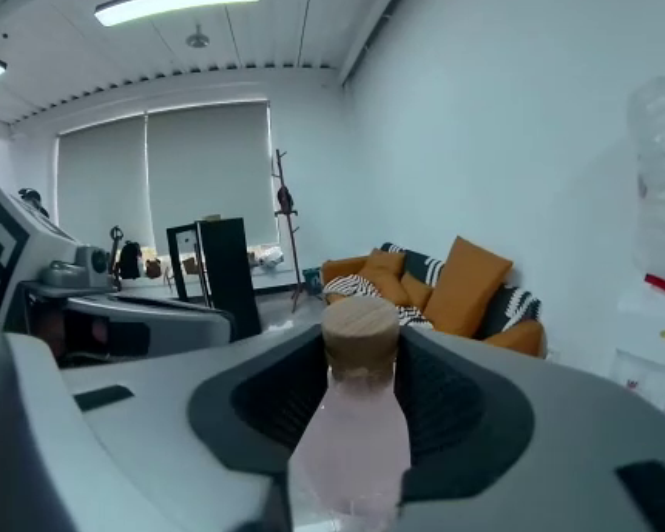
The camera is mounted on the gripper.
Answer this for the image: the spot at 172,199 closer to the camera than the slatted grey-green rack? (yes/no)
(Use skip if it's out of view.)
skip
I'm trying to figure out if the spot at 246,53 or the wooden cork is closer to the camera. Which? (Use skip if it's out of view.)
The wooden cork.
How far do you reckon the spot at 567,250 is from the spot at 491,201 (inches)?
16.9 inches.
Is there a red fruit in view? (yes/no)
No.
